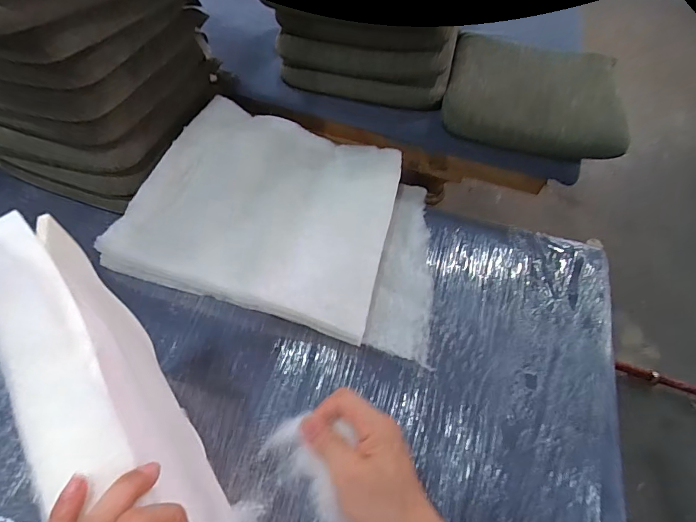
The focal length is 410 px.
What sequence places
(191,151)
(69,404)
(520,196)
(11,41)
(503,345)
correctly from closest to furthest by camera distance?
(69,404)
(11,41)
(503,345)
(191,151)
(520,196)

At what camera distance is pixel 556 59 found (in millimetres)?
1097

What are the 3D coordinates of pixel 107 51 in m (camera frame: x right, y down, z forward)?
(-0.440, -0.382, 0.751)

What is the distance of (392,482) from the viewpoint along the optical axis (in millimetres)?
327

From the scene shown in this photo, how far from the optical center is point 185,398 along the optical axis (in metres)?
0.740

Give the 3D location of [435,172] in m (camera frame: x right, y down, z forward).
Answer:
(0.238, -0.243, 1.123)

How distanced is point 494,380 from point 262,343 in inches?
18.08

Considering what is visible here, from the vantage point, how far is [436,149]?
1.072 m

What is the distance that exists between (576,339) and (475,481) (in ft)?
1.215

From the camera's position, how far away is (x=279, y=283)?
31.92 inches

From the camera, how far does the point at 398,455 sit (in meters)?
0.345

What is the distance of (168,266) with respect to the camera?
2.765 ft

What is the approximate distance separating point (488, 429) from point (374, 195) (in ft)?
1.748

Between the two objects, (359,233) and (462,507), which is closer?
(462,507)

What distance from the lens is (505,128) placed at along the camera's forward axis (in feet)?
3.127

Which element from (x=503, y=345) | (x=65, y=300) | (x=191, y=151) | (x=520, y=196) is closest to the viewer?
(x=65, y=300)

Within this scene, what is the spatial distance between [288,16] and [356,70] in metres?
0.207

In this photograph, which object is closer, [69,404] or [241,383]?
[69,404]

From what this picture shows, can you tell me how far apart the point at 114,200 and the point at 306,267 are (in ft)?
1.532

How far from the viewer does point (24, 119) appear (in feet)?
2.782

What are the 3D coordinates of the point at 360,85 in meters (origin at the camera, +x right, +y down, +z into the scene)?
(0.031, -0.444, 1.039)

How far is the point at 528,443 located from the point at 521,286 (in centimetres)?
33.5

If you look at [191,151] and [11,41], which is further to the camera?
[191,151]
